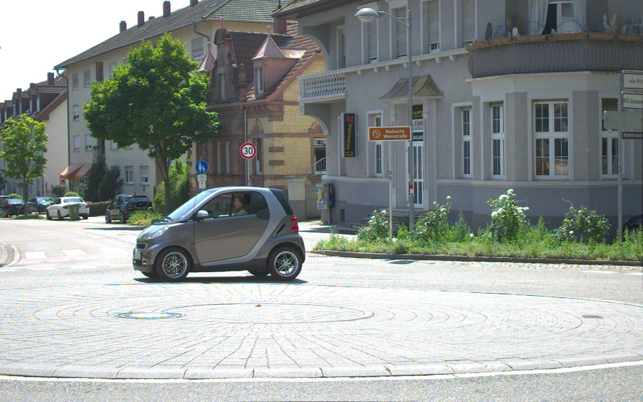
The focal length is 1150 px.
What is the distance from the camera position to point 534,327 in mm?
11927

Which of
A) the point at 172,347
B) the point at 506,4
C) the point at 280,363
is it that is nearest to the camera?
the point at 280,363

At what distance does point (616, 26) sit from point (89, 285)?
750 inches

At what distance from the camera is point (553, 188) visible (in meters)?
31.3

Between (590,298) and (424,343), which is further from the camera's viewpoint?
(590,298)

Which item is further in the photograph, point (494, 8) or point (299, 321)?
point (494, 8)

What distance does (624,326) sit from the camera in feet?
40.0

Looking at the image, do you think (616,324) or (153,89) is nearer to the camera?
(616,324)

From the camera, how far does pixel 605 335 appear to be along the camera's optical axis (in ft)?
36.9

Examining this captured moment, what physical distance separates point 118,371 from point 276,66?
44989 mm

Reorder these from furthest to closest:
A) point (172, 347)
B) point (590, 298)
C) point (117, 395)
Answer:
point (590, 298)
point (172, 347)
point (117, 395)

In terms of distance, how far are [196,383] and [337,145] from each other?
38.2 meters

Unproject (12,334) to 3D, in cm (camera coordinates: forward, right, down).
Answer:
(1075, -288, 127)

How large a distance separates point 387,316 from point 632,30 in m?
20.9

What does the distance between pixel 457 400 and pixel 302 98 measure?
44927mm

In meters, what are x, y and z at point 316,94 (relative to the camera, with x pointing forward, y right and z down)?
(45.13, -0.09, -3.99)

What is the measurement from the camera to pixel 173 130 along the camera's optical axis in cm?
5370

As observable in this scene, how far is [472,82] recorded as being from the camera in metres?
35.0

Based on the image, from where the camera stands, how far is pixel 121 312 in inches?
517

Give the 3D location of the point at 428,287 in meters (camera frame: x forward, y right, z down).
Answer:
(18.00, 1.72, 1.42)

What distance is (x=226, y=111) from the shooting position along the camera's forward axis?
54.6m

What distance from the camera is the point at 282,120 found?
170ft

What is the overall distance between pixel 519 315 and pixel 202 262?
6513 millimetres
